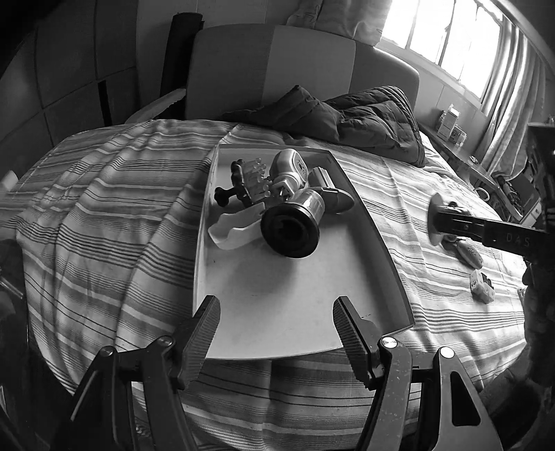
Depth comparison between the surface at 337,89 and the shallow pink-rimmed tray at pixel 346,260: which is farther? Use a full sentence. Comparing the surface at 337,89 with the shallow pink-rimmed tray at pixel 346,260, the object at greater depth is the surface at 337,89.
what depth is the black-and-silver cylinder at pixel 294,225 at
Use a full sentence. The photo places the black-and-silver cylinder at pixel 294,225 at a depth of 8.0 in.
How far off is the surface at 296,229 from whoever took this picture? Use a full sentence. The z-distance from the camera to the surface at 296,229 is 8.0 in.
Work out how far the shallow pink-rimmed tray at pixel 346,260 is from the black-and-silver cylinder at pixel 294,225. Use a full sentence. A straight line from the shallow pink-rimmed tray at pixel 346,260 to the black-and-silver cylinder at pixel 294,225 would be 2.9 in long.
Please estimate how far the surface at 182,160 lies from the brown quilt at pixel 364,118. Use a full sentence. The distance of the surface at 182,160 from the brown quilt at pixel 364,118 is about 16.7 in.
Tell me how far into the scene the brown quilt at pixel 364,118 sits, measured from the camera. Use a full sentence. In camera coordinates, the brown quilt at pixel 364,118 has a depth of 16.8 in.
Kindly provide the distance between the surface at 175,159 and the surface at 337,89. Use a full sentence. Between the surface at 175,159 and the surface at 337,89, the distance is 32.2 in.
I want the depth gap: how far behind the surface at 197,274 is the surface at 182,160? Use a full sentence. The depth of the surface at 182,160 exceeds that of the surface at 197,274 by 6.0 in.
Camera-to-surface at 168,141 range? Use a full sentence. From the viewpoint of this photo, the surface at 168,141 is 14.2 in away.
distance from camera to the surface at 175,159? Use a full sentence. The photo places the surface at 175,159 at a depth of 12.5 in.
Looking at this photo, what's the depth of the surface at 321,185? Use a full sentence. The photo places the surface at 321,185 at a depth of 9.8 in.
